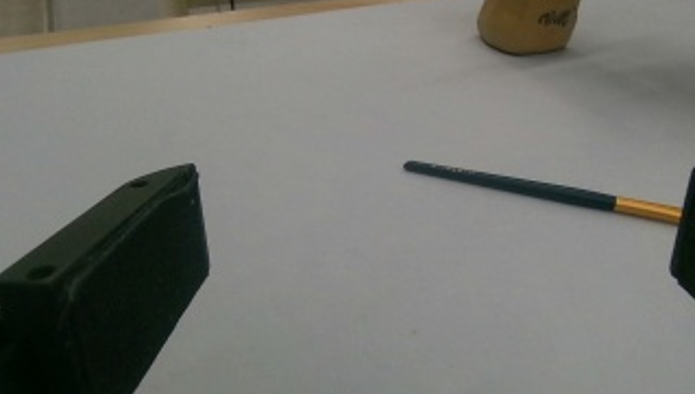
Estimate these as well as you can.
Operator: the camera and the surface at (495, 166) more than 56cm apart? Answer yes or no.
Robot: No
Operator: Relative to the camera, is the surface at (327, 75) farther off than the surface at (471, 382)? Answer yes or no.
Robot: Yes
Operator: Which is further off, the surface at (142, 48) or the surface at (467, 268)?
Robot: The surface at (142, 48)
